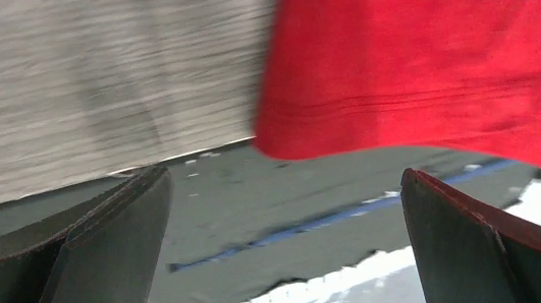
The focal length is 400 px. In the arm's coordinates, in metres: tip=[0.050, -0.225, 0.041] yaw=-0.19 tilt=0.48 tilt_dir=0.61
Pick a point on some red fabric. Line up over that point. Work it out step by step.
Red fabric: at (448, 17)
Going straight down, the gripper lands at: (266, 144)
Error right in the image: about 0.077 m
Error up in the image: about 0.048 m
Image right, in the arm's axes = (cos(yaw), sin(yaw)) = (cos(-0.19), sin(-0.19)) = (0.982, -0.189)
Image up, in the arm's axes = (-sin(yaw), cos(yaw)) = (0.189, 0.982)
Move = error right * image right + error up * image up = 0.077 * (0.982, -0.189) + 0.048 * (0.189, 0.982) = (0.085, 0.033) m
Goal = tip + move = (0.050, -0.225) + (0.085, 0.033) = (0.135, -0.192) m
Distance to move = sqrt(0.085^2 + 0.033^2) = 0.091 m
Lined up to begin with (within 0.02 m)? 0.091 >= 0.02, so no
